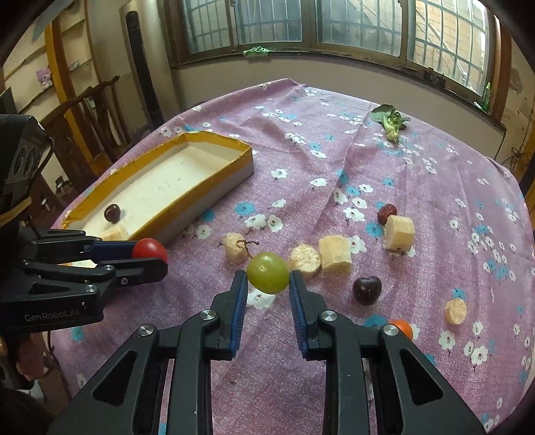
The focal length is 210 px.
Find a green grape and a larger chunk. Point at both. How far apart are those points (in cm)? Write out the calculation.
Green grape: pixel (268, 273), depth ≈ 11.2 cm
Larger chunk: pixel (398, 233), depth ≈ 17.6 cm
Difference across the image ≈ 13.4 cm
Depth difference = 17.6 − 11.2 = 6.4 cm
Straight-line distance = √(difference across the image² + depth difference²) = √(13.4² + 6.4²) = 14.8 cm
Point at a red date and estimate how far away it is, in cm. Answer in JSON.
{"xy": [387, 213], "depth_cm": 21.2}
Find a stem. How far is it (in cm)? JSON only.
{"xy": [246, 243], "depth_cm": 21.2}
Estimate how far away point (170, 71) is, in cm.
138.9
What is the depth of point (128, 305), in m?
0.174
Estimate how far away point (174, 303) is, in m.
0.176
